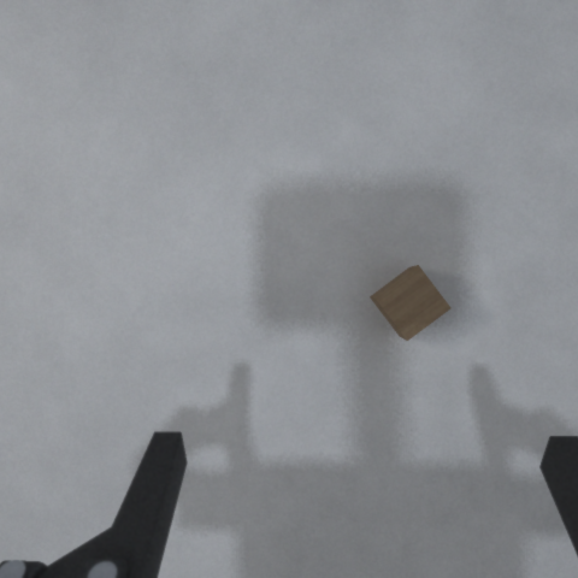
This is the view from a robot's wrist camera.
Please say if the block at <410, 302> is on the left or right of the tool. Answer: right
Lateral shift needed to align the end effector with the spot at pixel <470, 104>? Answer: 55 mm to the right
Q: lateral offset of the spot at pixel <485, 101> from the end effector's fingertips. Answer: 61 mm to the right
